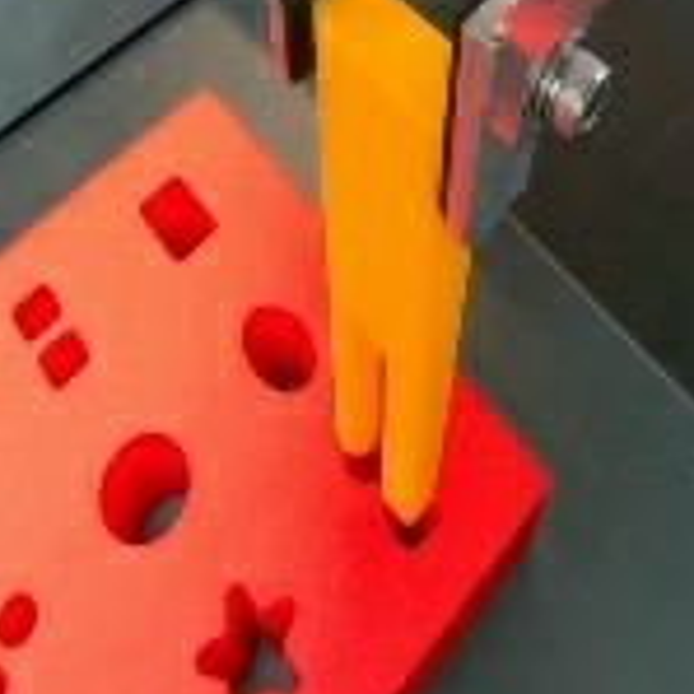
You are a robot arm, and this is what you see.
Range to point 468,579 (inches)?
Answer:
10.7 inches.
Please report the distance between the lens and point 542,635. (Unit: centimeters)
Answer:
31.1 centimeters.
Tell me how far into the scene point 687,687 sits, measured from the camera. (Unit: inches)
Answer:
11.8 inches.
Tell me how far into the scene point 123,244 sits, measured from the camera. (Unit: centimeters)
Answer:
33.8 centimeters.
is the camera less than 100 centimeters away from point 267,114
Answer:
Yes.
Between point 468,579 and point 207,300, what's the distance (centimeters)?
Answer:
14.2 centimeters.
